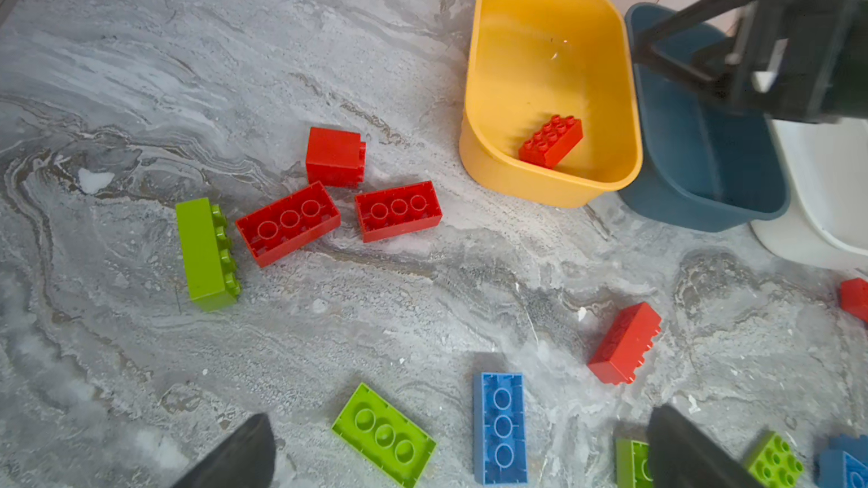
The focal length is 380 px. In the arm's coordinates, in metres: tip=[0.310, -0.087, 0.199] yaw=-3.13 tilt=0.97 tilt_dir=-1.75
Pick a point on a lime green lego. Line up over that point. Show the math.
Lime green lego: pixel (372, 425)
Going straight down, the gripper lands at: (390, 421)
Offset right in the picture ≈ -0.012 m
Offset up in the picture ≈ -0.002 m
Picture right, in the arm's axes = (cos(yaw), sin(yaw)) = (cos(-3.13), sin(-3.13)) = (-1.000, -0.012)
Picture up, in the arm's axes = (-sin(yaw), cos(yaw)) = (0.012, -1.000)
Move = offset right × picture right + offset up × picture up = -0.012 × (-1.000, -0.012) + (-0.002) × (0.012, -1.000) = (0.012, 0.002) m
Goal = tip + move = (0.310, -0.087) + (0.012, 0.002) = (0.322, -0.085) m
Distance to move = √(0.012² + 0.002²) = 0.012 m
Lined up before the move (within 0.02 m)? 0.012 < 0.02, so yes
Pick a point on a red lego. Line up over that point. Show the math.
Red lego: pixel (300, 219)
Going straight down, the gripper lands at: (390, 421)
Offset right in the picture ≈ -0.077 m
Offset up in the picture ≈ 0.124 m
Picture right, in the arm's axes = (cos(yaw), sin(yaw)) = (cos(-3.13), sin(-3.13)) = (-1.000, -0.012)
Picture up, in the arm's axes = (-sin(yaw), cos(yaw)) = (0.012, -1.000)
Move = offset right × picture right + offset up × picture up = -0.077 × (-1.000, -0.012) + 0.124 × (0.012, -1.000) = (0.078, -0.123) m
Goal = tip + move = (0.310, -0.087) + (0.078, -0.123) = (0.388, -0.210) m
Distance to move = √(0.078² + (-0.123)²) = 0.146 m
Lined up before the move (within 0.02 m)? 0.146 ≥ 0.02, so no
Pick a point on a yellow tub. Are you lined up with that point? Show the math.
Yellow tub: pixel (548, 58)
Going straight down, the gripper lands at: (390, 421)
Offset right in the picture ≈ 0.154 m
Offset up in the picture ≈ 0.350 m
Picture right, in the arm's axes = (cos(yaw), sin(yaw)) = (cos(-3.13), sin(-3.13)) = (-1.000, -0.012)
Picture up, in the arm's axes = (-sin(yaw), cos(yaw)) = (0.012, -1.000)
Move = offset right × picture right + offset up × picture up = 0.154 × (-1.000, -0.012) + 0.350 × (0.012, -1.000) = (-0.150, -0.352) m
Goal = tip + move = (0.310, -0.087) + (-0.150, -0.352) = (0.160, -0.439) m
Distance to move = √((-0.150)² + (-0.352)²) = 0.383 m
Lined up (within 0.02 m)? 0.383 ≥ 0.02, so no
